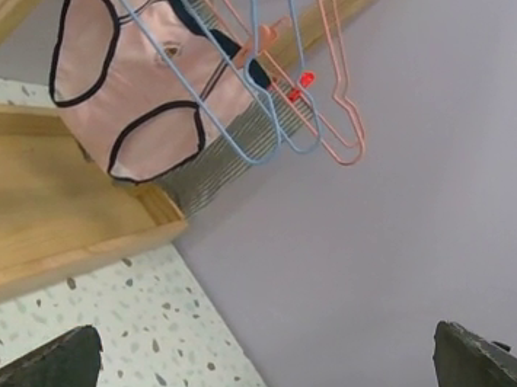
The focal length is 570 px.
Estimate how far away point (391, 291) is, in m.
0.899
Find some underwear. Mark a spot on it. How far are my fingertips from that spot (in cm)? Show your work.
Where the fingertips would meet: pixel (267, 328), depth ≈ 14.8 cm
Underwear: pixel (130, 112), depth ≈ 66.7 cm
Ahead = object depth − fingertip depth = 66.7 − 14.8 = 51.9 cm
Right of the fingertips ≈ -19.1 cm
Down from the fingertips ≈ -16.8 cm
Distance = √(ahead² + right² + down²) = √(51.9² + (-19.1)² + (-16.8)²) = 57.8 cm
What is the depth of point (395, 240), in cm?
88.6
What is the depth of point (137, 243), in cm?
82.2
